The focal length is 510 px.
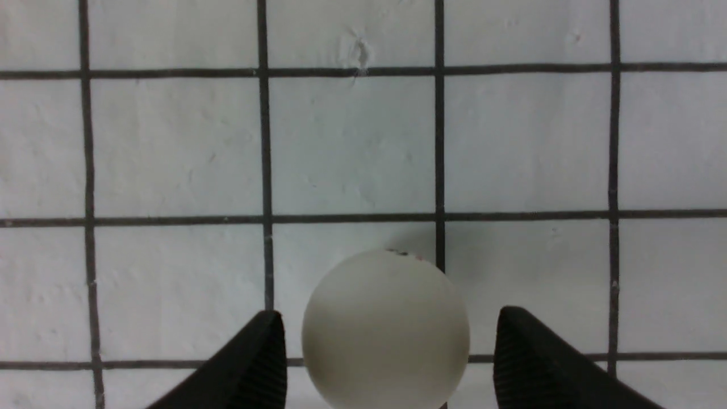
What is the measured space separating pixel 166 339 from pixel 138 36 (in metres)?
0.083

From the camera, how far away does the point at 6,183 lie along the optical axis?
14.0cm

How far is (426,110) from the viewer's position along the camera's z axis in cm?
14.0

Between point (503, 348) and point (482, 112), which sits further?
point (482, 112)

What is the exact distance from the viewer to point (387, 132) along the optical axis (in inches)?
5.53

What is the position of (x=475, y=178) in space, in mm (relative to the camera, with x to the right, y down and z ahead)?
(28, -10, 141)

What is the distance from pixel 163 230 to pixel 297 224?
0.120 feet

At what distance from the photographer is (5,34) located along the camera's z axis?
0.453 feet

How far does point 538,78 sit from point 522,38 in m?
0.012

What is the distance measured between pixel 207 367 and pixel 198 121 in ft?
0.247

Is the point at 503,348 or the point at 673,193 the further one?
the point at 673,193

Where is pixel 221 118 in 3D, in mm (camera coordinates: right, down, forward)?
(-41, -26, 140)

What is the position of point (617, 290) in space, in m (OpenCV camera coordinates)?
(0.067, 0.021, 0.143)

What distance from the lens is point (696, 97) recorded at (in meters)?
0.141

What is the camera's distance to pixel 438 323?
112 millimetres

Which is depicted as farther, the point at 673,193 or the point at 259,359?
the point at 673,193

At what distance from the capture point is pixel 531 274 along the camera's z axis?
14.3 cm

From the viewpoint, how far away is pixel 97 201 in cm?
14.1

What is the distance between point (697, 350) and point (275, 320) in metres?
0.118

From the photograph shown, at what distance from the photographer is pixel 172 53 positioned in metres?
0.139

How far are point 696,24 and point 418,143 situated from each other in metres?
0.082
